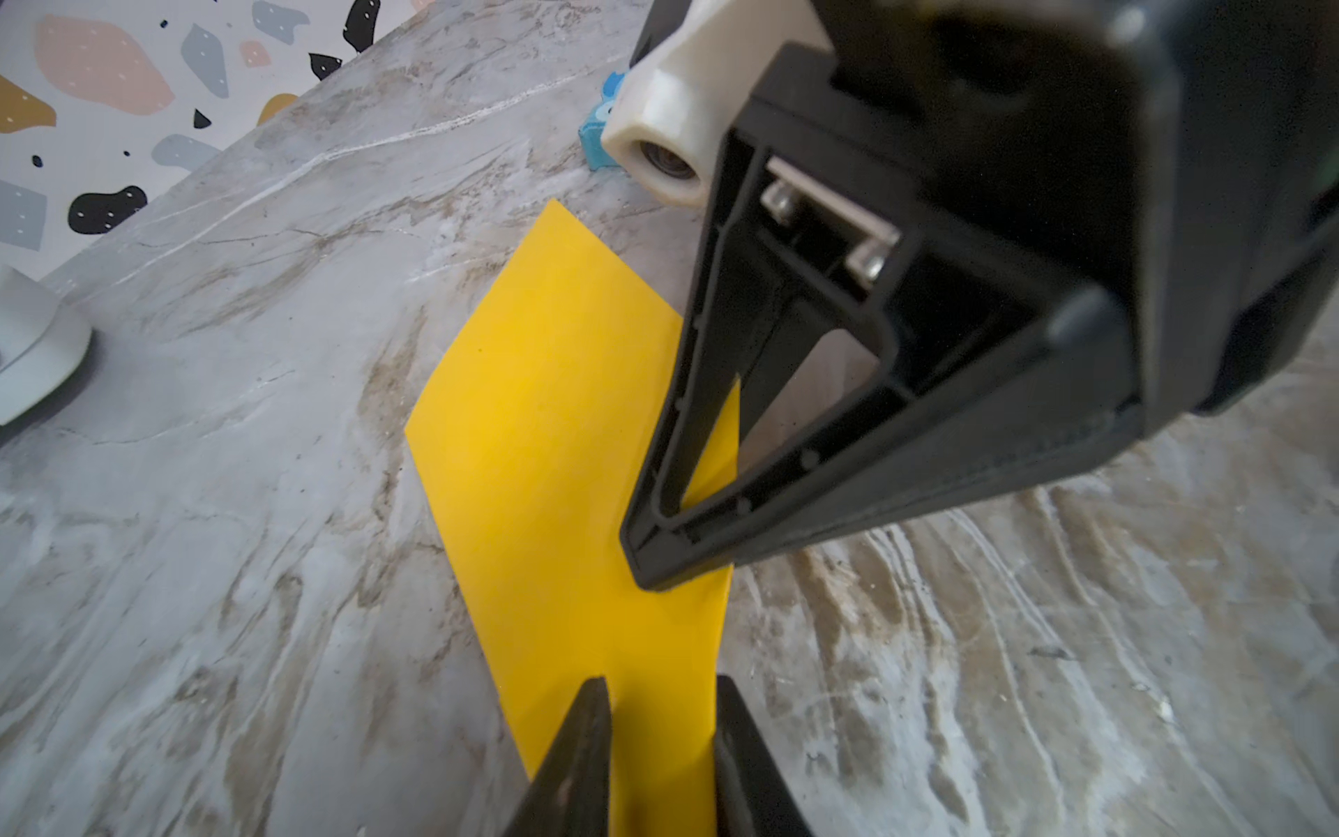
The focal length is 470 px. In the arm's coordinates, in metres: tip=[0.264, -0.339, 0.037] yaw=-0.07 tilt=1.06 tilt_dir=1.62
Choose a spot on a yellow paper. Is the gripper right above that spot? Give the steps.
Yellow paper: pixel (532, 423)
Spot straight below the gripper: (662, 716)
Offset right in the image: about -0.044 m
Offset up in the image: about 0.079 m
Image right, in the arm's axes = (cos(yaw), sin(yaw)) = (cos(-0.07), sin(-0.07)) = (0.998, -0.070)
Image up, in the arm's axes = (-sin(yaw), cos(yaw)) = (0.070, 0.998)
Move = offset right * image right + offset up * image up = -0.044 * (0.998, -0.070) + 0.079 * (0.070, 0.998) = (-0.038, 0.082) m
Target = tip + move = (0.264, -0.339) + (-0.038, 0.082) = (0.226, -0.257) m
Distance to move = sqrt((-0.038)^2 + 0.082^2) = 0.090 m
Lined up (within 0.02 m)? 0.090 >= 0.02, so no
